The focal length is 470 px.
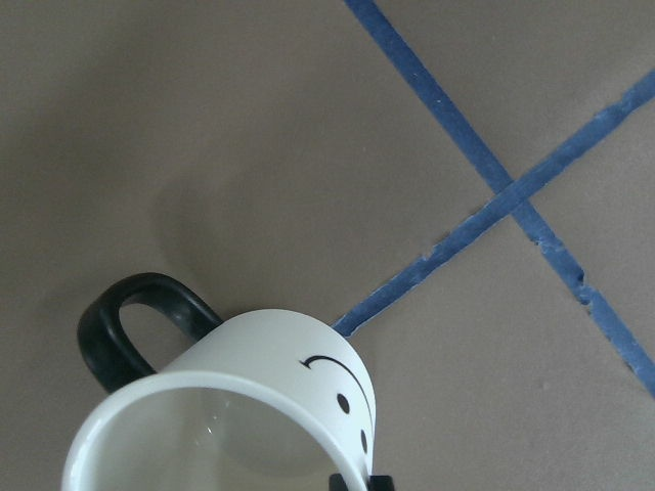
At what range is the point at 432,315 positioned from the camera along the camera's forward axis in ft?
0.714

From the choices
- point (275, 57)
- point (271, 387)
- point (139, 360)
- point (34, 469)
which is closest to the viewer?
point (271, 387)

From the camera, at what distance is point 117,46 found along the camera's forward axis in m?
0.208

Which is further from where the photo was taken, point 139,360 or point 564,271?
point 564,271

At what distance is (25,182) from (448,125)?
0.633 ft

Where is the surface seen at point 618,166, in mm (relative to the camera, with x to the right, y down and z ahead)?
(126, -35, 205)

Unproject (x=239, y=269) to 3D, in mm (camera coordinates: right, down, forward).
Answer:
(-40, 10, 219)

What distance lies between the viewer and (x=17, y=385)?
23.0 centimetres

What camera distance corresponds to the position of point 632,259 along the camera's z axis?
210mm

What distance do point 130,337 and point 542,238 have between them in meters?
0.194

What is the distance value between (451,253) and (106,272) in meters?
0.159

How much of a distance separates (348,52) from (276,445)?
6.81 inches

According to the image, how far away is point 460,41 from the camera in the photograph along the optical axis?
0.661 ft

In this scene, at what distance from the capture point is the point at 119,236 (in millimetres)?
219

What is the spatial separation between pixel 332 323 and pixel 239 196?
72 millimetres

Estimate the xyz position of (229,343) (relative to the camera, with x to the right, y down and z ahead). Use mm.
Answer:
(-33, 32, 161)

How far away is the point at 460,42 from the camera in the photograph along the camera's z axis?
0.661 feet

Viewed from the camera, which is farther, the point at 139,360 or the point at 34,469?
the point at 34,469

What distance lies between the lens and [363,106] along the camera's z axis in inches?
8.14

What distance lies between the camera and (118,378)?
6.55 inches

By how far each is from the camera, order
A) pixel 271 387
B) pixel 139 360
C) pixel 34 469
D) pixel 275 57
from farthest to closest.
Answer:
pixel 34 469 > pixel 275 57 > pixel 139 360 > pixel 271 387

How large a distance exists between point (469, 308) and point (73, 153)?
0.633 feet
